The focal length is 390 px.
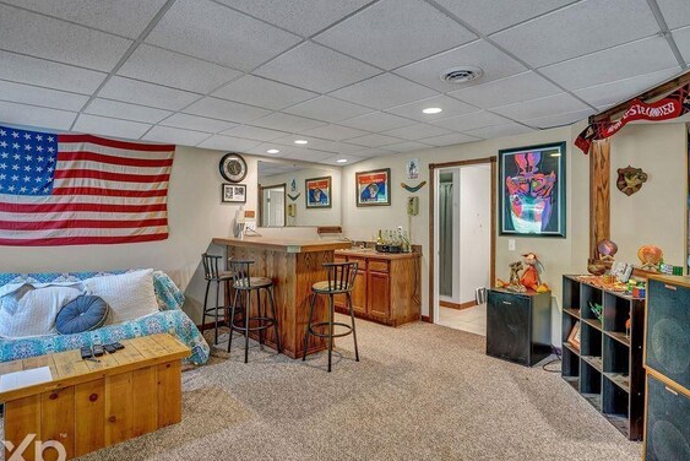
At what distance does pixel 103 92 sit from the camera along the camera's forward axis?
285cm

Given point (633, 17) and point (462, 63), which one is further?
point (462, 63)

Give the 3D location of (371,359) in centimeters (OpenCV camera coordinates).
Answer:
(27, 126, 381)

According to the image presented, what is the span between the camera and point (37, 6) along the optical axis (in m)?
1.72

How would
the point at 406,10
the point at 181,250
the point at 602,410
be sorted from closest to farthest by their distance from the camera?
the point at 406,10
the point at 602,410
the point at 181,250

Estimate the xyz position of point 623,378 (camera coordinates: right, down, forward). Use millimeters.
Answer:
(1946, 1031, 2645)

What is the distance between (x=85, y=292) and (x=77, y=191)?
120 cm

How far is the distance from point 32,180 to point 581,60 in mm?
4803

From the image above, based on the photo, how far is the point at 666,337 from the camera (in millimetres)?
2023

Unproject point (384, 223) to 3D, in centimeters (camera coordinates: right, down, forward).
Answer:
(59, -10, 575)

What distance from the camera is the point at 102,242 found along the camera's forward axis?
14.3 feet

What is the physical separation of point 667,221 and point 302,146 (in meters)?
3.84

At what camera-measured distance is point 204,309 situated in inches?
189

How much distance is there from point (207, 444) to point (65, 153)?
334cm

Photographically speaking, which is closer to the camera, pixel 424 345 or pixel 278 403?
pixel 278 403

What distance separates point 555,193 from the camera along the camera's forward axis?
388 cm

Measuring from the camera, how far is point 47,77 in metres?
2.56

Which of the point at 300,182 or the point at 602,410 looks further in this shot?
the point at 300,182

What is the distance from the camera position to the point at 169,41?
2.03 meters

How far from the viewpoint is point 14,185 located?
3.85 m

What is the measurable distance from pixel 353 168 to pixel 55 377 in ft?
15.4

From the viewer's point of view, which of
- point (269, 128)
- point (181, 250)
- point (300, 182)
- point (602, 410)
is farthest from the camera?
point (300, 182)

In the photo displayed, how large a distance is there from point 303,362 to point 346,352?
1.57 feet
